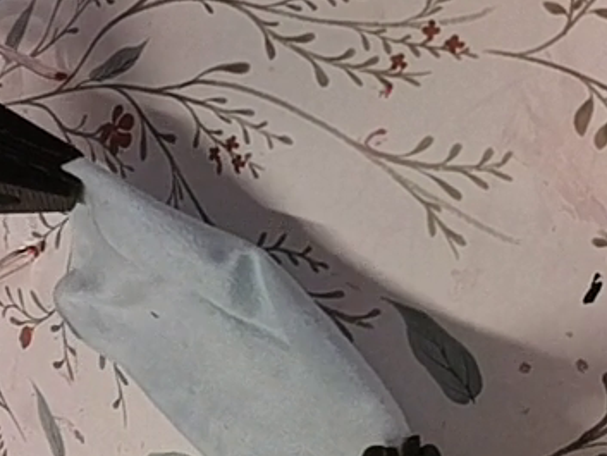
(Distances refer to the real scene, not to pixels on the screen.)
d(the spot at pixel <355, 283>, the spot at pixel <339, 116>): 4 centimeters
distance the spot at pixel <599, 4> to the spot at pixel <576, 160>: 3 centimeters
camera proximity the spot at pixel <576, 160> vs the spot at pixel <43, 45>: The spot at pixel <576, 160>
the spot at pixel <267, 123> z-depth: 14 centimeters
